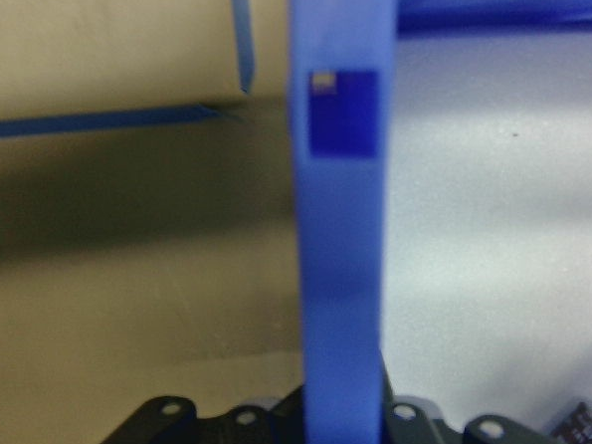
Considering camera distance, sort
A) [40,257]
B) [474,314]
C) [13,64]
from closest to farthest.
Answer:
[13,64]
[40,257]
[474,314]

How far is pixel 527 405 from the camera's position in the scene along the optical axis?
0.345 metres

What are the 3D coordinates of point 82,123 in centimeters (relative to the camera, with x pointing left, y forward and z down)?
(12.3, 26.9, -5.6)

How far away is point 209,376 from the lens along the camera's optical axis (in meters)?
0.325

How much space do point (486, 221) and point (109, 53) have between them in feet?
0.817

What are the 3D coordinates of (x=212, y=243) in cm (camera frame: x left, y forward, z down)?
(5.3, 29.5, 1.4)

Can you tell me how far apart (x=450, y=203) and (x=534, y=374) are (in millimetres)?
154

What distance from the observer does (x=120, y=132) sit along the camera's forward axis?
0.271 meters

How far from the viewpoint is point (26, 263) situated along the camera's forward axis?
292mm

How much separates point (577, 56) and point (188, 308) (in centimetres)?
28.7

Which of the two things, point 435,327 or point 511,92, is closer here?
point 511,92

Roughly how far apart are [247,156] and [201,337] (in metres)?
0.129

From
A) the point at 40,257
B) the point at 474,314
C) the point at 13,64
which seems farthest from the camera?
the point at 474,314

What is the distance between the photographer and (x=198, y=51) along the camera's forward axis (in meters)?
0.260

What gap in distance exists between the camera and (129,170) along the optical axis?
278 mm

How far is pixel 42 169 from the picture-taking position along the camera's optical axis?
0.275 meters

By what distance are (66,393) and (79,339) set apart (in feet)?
0.149

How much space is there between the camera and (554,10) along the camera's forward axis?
25.9cm

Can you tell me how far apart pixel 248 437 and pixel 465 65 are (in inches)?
9.57

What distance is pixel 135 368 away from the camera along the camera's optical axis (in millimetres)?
320

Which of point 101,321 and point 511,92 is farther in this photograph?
point 101,321

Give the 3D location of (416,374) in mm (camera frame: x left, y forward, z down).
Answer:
(-88, 331, 111)

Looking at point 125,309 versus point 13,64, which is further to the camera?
point 125,309
